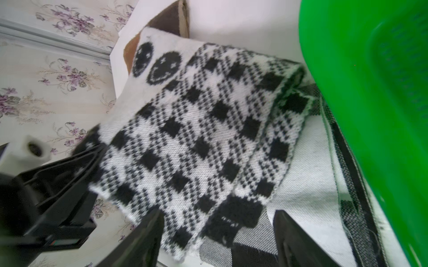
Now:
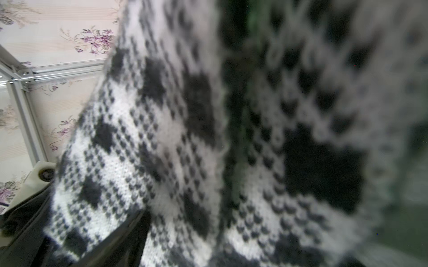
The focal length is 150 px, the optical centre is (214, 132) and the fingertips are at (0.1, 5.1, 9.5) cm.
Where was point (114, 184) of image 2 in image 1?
[169, 157]
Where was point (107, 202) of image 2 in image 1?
[160, 167]
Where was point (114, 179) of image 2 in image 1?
[170, 154]
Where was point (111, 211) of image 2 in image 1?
[161, 173]
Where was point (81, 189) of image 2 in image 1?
[141, 157]
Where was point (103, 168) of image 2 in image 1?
[164, 146]
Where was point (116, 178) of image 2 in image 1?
[172, 153]
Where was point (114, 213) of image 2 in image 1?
[163, 175]
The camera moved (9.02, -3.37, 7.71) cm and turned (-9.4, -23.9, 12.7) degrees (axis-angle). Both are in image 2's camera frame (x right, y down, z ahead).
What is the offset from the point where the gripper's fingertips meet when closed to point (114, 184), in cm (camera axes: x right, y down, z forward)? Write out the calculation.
In image 1: (169, 157)
Lens distortion: small
With the camera's turn undone = (169, 157) rotated by (9.4, 23.9, -12.7) degrees = (236, 134)
Parallax in x = 236 − 114 = 122 px
Pixels from centre = 236 − 214 = 22 px
Depth = (focal length × move right − pixels from centre × move ahead) ÷ parallax = (150 × 9.02 − 22 × 7.71) ÷ 122 = (1353 − 169.62) ÷ 122 = 1183.38 ÷ 122 = 9.7 cm
Right of the camera ≈ -6.5 cm
Down from the camera ≈ 3.1 cm
From the fingertips = (right, down, depth) − fingertips = (-6.5, 3.1, 9.7) − (0.1, 5.1, 9.5) = (-6.6, -2.0, 0.2) cm
Between the fingers? no
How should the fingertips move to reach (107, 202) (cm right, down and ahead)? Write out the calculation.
In image 1: (160, 167)
Lens distortion: small
With the camera's turn undone = (160, 167) rotated by (9.4, 23.9, -12.7) degrees = (231, 144)
Parallax in x = 231 − 107 = 124 px
Pixels from centre = 231 − 214 = 17 px
Depth = (focal length × move right − pixels from centre × move ahead) ÷ parallax = (150 × 9.02 − 17 × 7.71) ÷ 124 = (1353 − 131.07) ÷ 124 = 1221.93 ÷ 124 = 9.9 cm
Right of the camera ≈ -7.1 cm
Down from the camera ≈ 4.3 cm
From the fingertips = (right, down, depth) − fingertips = (-7.1, 4.3, 9.9) − (0.1, 5.1, 9.5) = (-7.2, -0.8, 0.4) cm
Between the fingers? no
